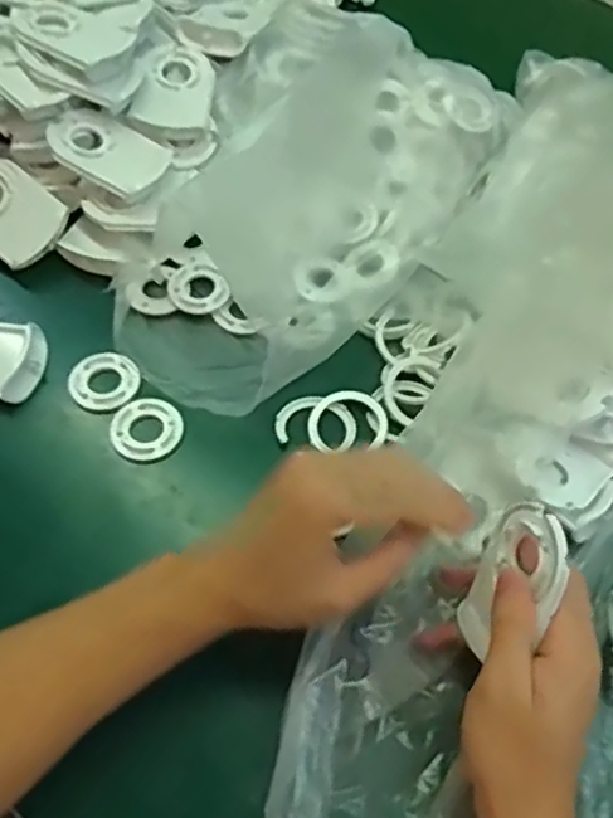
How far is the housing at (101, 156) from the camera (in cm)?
52.5
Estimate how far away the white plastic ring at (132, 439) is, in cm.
46.6
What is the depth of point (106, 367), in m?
0.479
